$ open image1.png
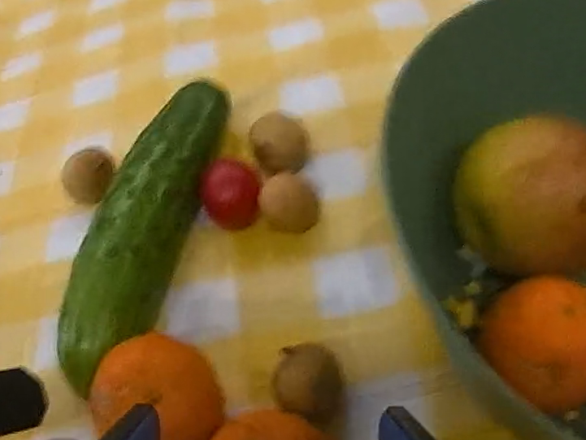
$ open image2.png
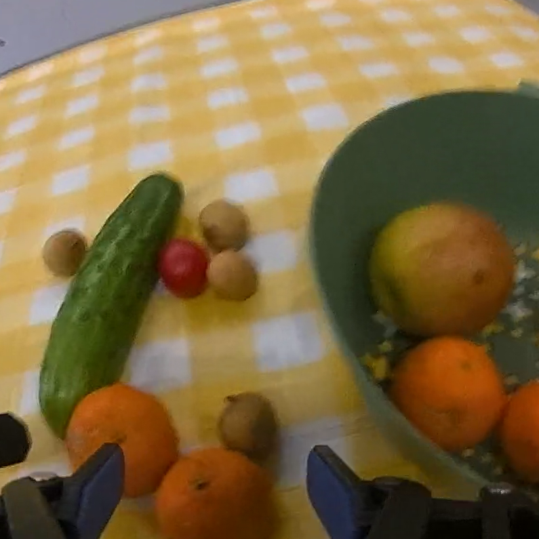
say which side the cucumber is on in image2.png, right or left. left
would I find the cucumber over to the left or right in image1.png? left
